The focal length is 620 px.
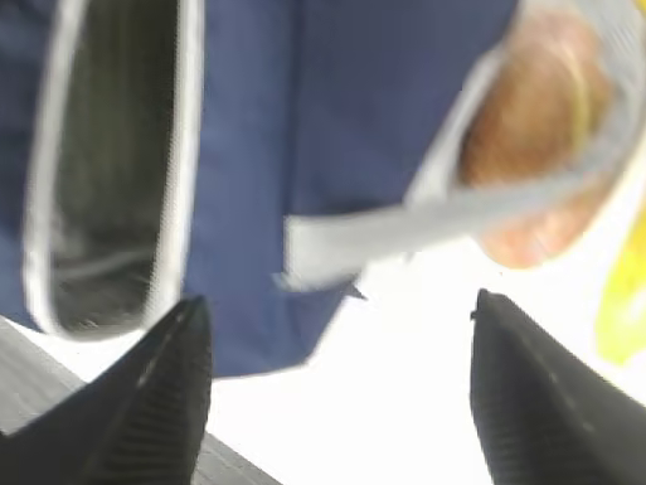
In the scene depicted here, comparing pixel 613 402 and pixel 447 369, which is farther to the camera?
pixel 447 369

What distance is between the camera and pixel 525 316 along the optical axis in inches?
4.17

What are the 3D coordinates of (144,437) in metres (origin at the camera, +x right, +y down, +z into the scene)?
(-0.024, 0.026, 0.086)

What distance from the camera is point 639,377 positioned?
29.3cm

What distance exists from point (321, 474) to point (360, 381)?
0.072 meters

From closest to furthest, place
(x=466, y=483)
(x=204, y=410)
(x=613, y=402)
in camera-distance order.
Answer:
(x=613, y=402)
(x=204, y=410)
(x=466, y=483)

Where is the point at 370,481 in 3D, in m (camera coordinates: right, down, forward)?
(0.030, 0.146, 0.389)

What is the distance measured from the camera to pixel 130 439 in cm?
8.1

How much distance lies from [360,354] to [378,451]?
58mm

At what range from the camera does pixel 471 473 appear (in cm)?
34.5

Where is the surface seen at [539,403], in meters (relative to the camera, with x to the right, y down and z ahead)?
(0.029, 0.022, 0.085)

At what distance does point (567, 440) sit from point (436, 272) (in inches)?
11.14

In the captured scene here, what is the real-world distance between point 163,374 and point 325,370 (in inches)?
12.77

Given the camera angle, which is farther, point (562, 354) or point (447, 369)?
point (447, 369)

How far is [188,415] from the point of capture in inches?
4.18

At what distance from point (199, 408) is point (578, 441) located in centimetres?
6.6

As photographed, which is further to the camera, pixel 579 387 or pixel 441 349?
pixel 441 349

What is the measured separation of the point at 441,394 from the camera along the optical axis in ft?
1.168

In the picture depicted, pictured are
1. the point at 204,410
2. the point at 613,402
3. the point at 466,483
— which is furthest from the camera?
the point at 466,483

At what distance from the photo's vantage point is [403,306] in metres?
0.371

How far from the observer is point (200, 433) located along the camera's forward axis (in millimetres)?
115

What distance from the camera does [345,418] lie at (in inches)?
15.75

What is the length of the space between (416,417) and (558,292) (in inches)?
4.60
